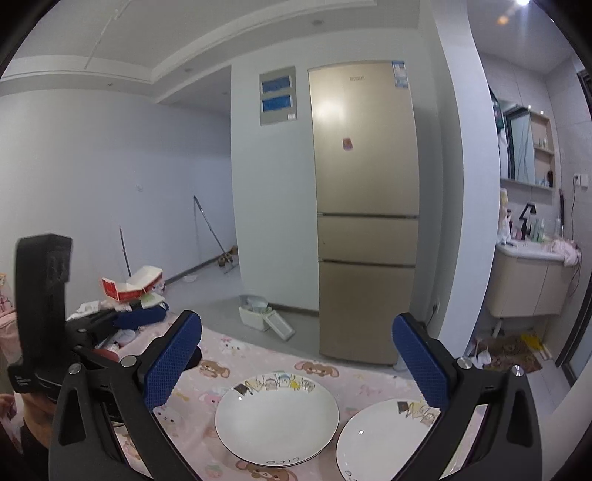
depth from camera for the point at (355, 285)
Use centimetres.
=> It's 117.0 cm away.
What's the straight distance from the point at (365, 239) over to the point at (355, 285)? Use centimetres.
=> approx 25.4 cm
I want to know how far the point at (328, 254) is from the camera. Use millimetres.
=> 1194 mm from the camera.
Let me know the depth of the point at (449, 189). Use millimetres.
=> Close to 1124 mm.
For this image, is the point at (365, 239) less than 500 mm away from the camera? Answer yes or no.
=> No.
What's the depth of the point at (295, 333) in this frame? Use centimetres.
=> 171.1 cm.
